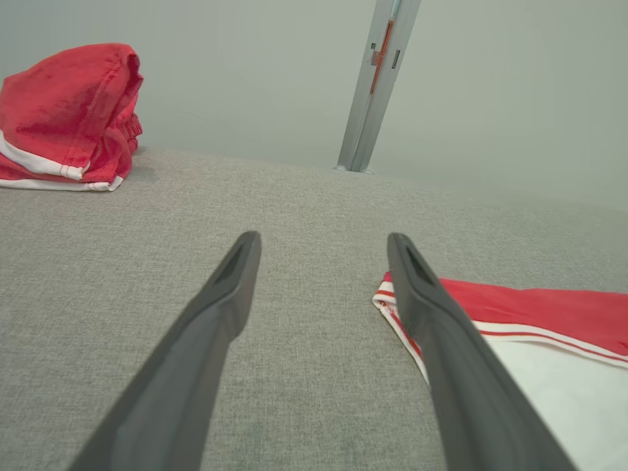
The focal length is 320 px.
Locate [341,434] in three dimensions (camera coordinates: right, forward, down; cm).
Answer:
(1.5, 16.9, 10.4)

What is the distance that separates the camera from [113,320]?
0.627 feet

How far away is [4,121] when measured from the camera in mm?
270

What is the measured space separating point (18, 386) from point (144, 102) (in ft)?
1.98

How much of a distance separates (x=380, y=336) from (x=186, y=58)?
0.61m

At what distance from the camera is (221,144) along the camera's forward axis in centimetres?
68.7

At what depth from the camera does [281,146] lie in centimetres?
70.4

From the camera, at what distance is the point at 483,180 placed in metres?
0.81

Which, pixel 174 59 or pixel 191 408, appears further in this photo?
pixel 174 59

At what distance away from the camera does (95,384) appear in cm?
16.4

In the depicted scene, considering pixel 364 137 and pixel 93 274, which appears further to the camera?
pixel 364 137

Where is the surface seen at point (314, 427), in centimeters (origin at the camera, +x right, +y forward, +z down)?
(0.1, 16.9, 10.1)

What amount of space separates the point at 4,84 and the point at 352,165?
605mm

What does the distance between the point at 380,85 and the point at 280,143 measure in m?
0.24

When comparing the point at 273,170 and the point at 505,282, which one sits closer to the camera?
the point at 505,282

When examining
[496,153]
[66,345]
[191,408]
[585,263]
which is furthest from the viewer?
[496,153]

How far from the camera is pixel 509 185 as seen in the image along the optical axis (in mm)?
822

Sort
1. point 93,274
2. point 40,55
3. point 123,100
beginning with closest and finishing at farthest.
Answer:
1. point 93,274
2. point 123,100
3. point 40,55

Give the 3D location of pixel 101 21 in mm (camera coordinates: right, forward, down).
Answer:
(-371, 527, -375)

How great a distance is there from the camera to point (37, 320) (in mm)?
183

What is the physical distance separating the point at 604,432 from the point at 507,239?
0.21 meters

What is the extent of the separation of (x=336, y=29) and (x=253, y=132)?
0.842 feet

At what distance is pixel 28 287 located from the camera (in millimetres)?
199
